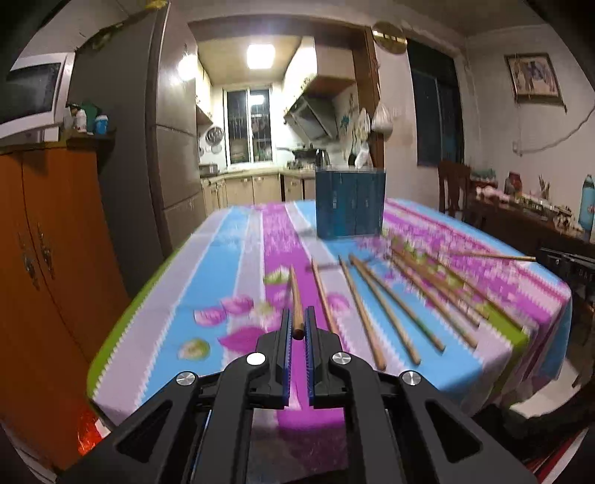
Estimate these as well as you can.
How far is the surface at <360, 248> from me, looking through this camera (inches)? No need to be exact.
16 inches
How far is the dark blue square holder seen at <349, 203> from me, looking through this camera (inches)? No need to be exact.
17 inches
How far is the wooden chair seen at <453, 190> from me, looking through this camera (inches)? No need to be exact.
68 inches
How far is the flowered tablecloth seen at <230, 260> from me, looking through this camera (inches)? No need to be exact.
15 inches
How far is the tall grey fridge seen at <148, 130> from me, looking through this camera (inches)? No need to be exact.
26 inches
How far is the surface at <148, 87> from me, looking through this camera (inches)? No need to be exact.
23 inches
